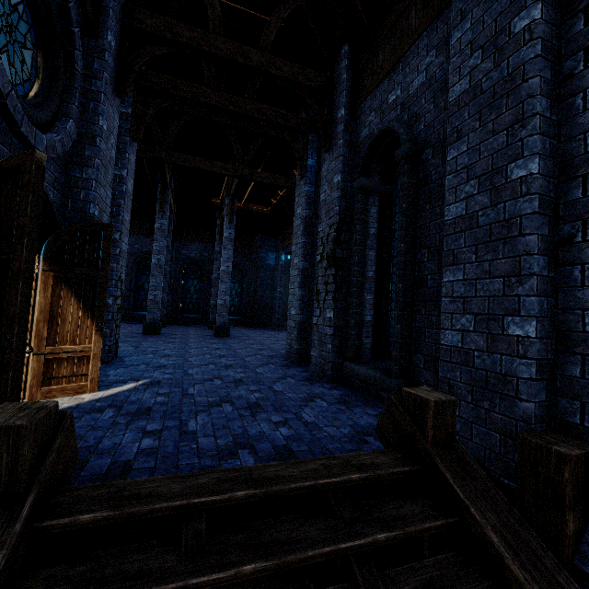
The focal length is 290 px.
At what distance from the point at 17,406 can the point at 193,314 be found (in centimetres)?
2043

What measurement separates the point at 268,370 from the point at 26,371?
4319 mm

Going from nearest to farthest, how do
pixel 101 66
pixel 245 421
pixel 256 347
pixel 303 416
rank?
pixel 245 421
pixel 303 416
pixel 101 66
pixel 256 347

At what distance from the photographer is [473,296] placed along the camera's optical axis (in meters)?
3.15

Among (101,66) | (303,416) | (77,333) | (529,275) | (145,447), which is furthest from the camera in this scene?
(101,66)

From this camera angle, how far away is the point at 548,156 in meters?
2.74

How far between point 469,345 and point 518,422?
80 cm

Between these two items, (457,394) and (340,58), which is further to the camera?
(340,58)

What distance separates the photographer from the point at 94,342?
4539mm

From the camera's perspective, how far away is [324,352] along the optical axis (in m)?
6.40

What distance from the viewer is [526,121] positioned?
2.76 metres

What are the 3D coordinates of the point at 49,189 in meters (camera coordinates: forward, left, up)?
(4.14, 3.45, 1.48)

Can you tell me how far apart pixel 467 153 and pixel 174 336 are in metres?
12.5

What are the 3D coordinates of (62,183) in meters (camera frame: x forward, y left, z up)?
(4.52, 3.57, 1.70)

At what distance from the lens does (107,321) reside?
6.63 m

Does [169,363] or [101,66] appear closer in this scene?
[101,66]

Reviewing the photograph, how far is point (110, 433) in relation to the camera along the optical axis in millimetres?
3229

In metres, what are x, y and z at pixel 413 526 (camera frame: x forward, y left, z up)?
(2.00, -0.81, -1.58)

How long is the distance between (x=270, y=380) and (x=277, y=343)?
6.52 metres

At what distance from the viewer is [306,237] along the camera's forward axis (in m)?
8.32

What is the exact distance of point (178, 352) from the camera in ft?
29.0

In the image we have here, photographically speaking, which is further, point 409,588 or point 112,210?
point 112,210

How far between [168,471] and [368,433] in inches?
90.6
